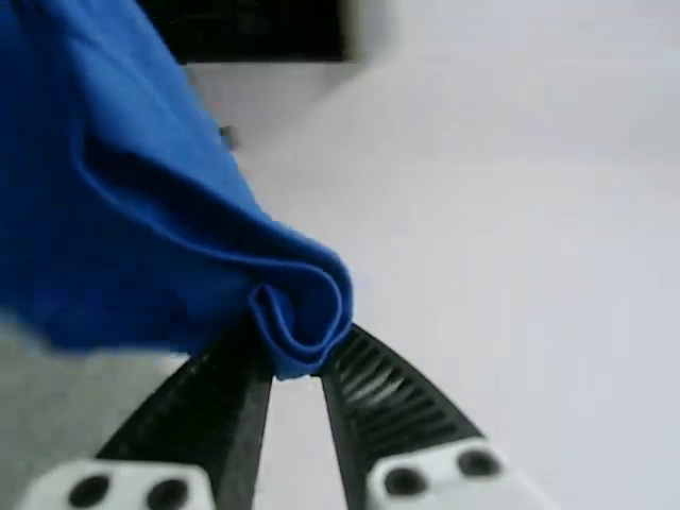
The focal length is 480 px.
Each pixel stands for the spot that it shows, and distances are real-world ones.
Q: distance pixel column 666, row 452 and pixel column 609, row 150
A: approximately 57.3 centimetres
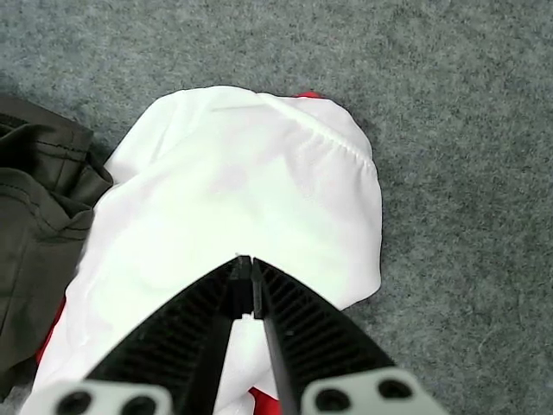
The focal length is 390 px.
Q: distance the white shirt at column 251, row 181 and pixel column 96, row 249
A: approximately 9.9 centimetres
